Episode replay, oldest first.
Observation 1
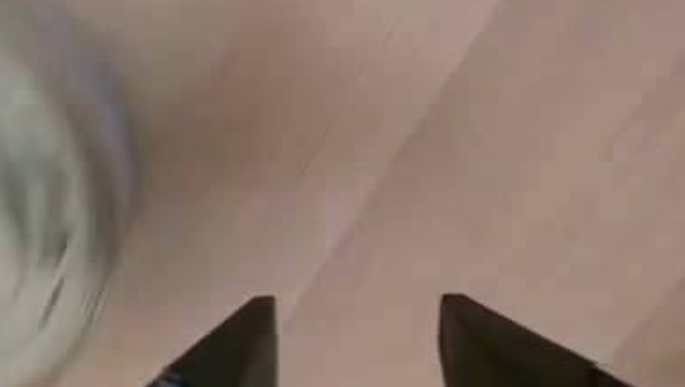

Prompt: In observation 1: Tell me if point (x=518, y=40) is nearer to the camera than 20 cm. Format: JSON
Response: {"estimate": true}

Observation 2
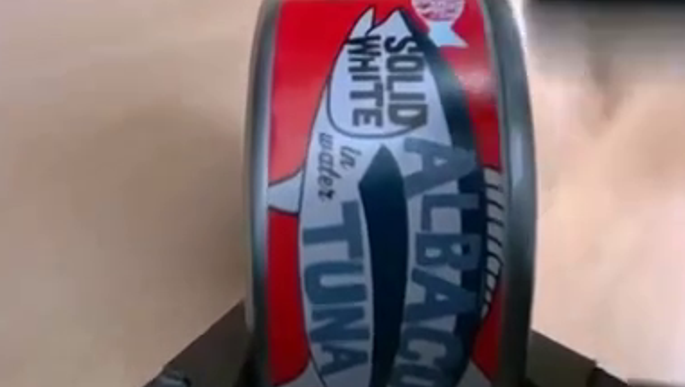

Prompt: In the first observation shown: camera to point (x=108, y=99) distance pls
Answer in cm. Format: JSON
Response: {"estimate_cm": 13.0}

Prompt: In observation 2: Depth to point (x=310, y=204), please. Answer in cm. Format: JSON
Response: {"estimate_cm": 7.1}

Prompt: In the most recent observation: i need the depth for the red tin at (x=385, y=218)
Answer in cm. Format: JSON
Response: {"estimate_cm": 7.1}

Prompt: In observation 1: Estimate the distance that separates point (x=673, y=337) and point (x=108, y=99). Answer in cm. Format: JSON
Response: {"estimate_cm": 17.3}

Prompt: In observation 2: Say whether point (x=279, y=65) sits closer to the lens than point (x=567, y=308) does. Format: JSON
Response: {"estimate": true}

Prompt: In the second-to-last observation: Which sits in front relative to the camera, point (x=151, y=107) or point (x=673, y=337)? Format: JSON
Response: {"estimate": "point (x=151, y=107)"}

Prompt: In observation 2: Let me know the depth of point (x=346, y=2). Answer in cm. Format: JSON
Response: {"estimate_cm": 8.1}

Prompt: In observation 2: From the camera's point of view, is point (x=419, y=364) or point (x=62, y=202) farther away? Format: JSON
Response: {"estimate": "point (x=62, y=202)"}

